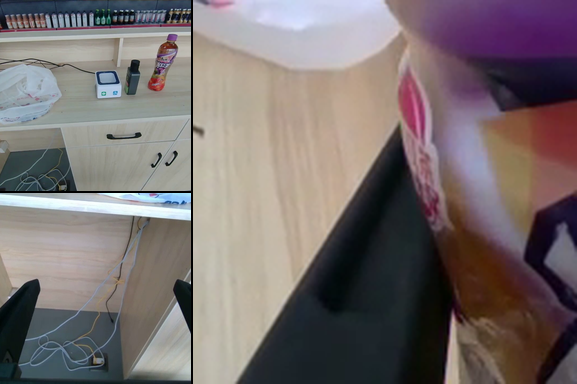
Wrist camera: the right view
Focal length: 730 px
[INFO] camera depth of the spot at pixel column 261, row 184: 32.1 cm
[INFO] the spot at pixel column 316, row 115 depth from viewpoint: 37.3 cm
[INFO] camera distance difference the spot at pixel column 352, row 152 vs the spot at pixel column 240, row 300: 10.4 cm
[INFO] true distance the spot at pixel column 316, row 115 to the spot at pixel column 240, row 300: 12.1 cm
